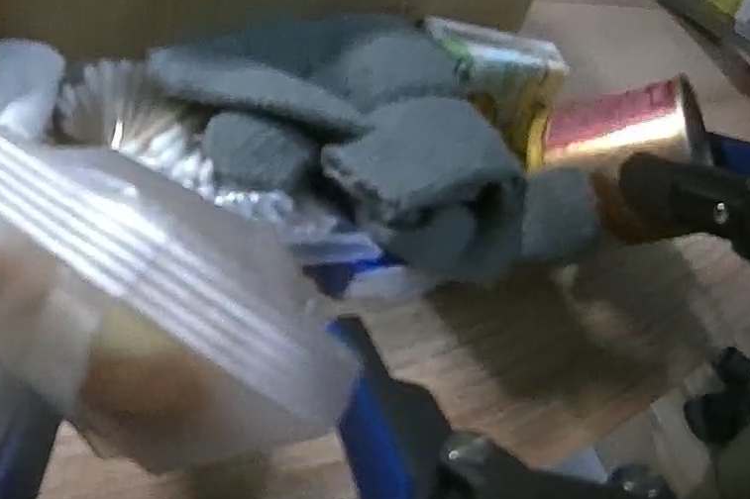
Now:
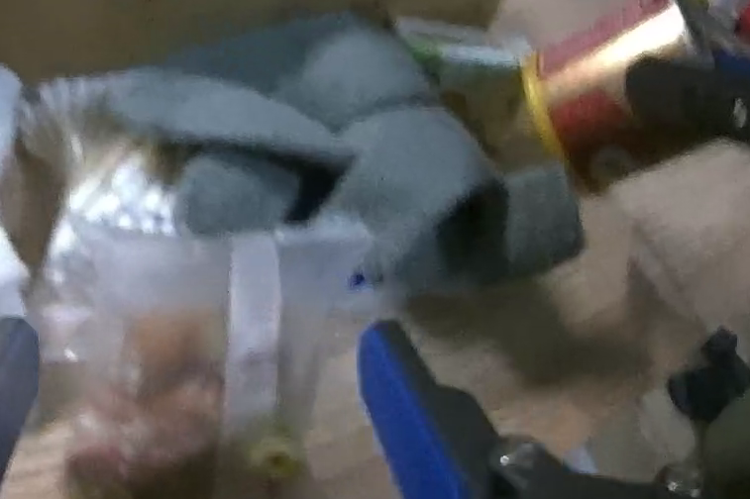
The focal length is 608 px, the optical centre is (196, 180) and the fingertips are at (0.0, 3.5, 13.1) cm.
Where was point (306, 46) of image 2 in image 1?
[340, 38]
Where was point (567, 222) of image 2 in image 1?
[584, 217]
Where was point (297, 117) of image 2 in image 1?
[327, 96]
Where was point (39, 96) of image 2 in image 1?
[82, 76]
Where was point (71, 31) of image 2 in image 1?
[115, 13]
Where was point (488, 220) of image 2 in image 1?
[506, 208]
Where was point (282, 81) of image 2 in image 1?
[316, 68]
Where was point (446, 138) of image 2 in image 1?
[468, 124]
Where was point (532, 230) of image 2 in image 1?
[548, 222]
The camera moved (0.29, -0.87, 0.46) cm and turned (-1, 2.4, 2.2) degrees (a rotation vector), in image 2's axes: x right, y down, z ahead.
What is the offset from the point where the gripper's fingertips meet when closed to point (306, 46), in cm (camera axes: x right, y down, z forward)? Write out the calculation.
Same point in image 1: (340, 38)
Lens distortion: too large to triangulate
Depth by eye ~ 19.2 cm
Right of the camera ~ 3.6 cm
Down from the camera ~ -4.4 cm
Offset = (right, down, depth) - fingertips = (3.6, -4.4, 19.2) - (0.0, 3.5, 13.1) = (3.6, -7.9, 6.1) cm
If I closed now, would that point be between the fingertips? no
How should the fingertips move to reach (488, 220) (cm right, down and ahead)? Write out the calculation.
Same point in image 1: (506, 208)
Lens distortion: large, but it has little effect on this depth
With the camera's turn undone = (506, 208) rotated by (1, -2.4, -2.2) degrees = (475, 186)
Shift in y = 186 - 220 = -34 px
Pixels from centre = 186 - 180 = 6 px
Depth = (focal length * move down - pixels from centre * move ahead) / shift = (608 * (-0.87) - 6 * 0.46) / (-34) = (-528.96 - 2.76) / (-34) = -531.72 / (-34) = 15.6 cm
Right of the camera ~ 8.2 cm
Down from the camera ~ 1.1 cm
Offset = (right, down, depth) - fingertips = (8.2, 1.1, 15.6) - (0.0, 3.5, 13.1) = (8.2, -2.4, 2.5) cm
If I closed now, would that point be between the fingertips? no
